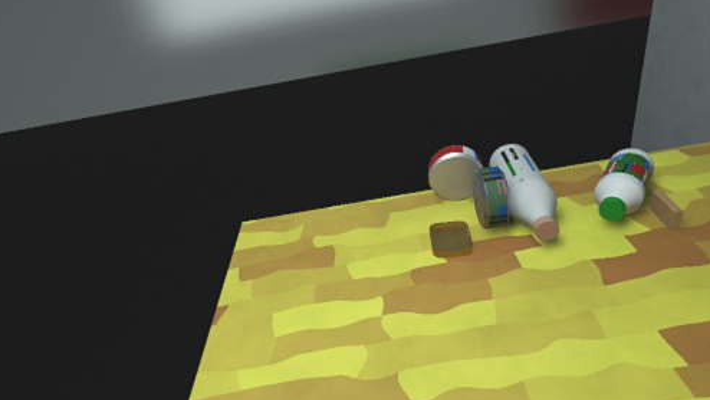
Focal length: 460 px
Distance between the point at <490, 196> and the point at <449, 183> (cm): 12
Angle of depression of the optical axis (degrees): 29
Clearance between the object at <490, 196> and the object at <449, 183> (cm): 2
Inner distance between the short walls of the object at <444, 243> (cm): 7
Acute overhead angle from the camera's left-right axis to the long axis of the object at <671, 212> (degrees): 87
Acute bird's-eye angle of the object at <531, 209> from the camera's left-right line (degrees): 87
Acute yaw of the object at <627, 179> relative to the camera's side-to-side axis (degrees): 54
